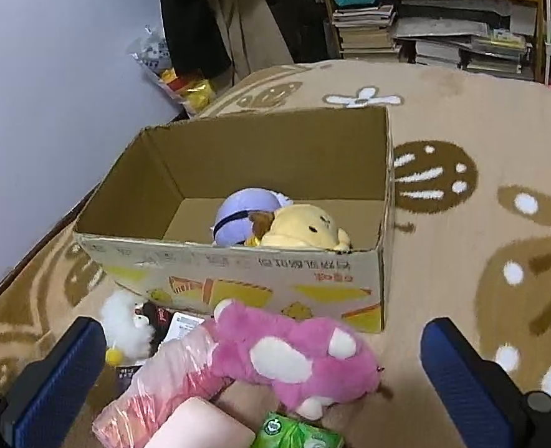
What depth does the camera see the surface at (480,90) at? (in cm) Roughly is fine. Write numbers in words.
forty-seven centimetres
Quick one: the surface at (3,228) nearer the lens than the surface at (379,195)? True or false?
false
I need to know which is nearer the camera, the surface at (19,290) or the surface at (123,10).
the surface at (19,290)
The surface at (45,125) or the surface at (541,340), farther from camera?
the surface at (45,125)
